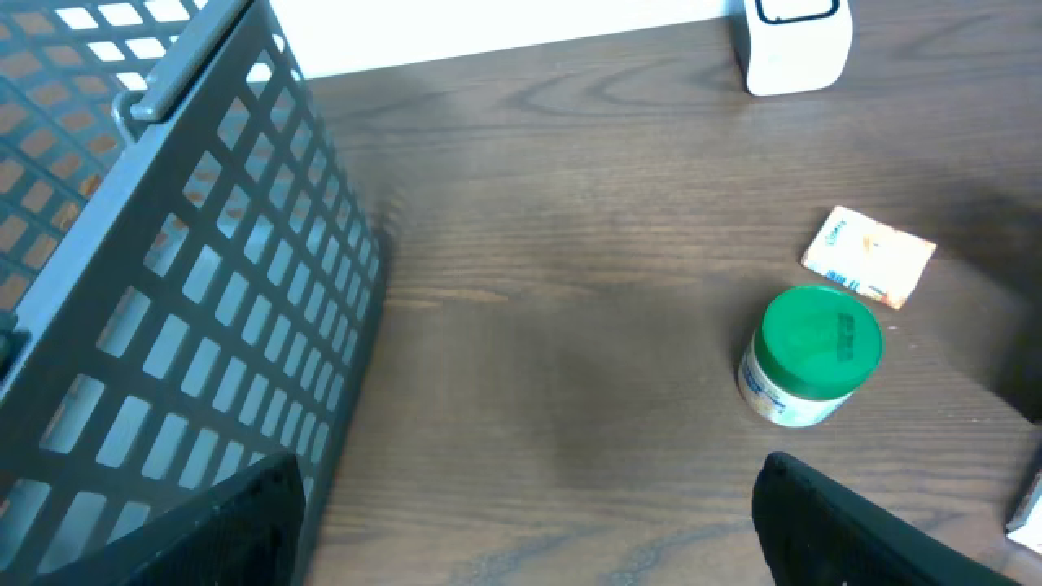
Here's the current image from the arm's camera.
Seen from the camera, the green-lidded jar lies at a depth of 11.9 inches.
The object referred to as the green-lidded jar is roughly 3.8 inches long.
